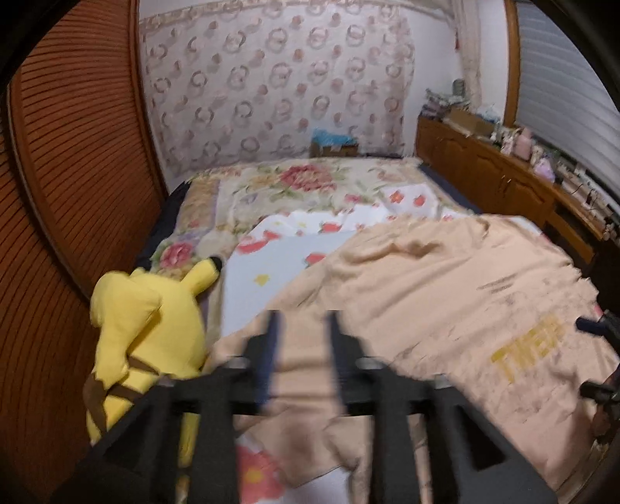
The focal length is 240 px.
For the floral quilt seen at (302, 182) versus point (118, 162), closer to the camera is point (118, 162).
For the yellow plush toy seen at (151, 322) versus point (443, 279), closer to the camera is point (443, 279).
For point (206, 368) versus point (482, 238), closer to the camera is point (482, 238).
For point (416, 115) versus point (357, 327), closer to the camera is point (357, 327).
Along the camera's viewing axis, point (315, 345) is 21.3 centimetres out.
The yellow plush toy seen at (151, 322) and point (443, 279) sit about 44.5 centimetres from each other.
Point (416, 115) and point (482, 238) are 207.4 centimetres apart.
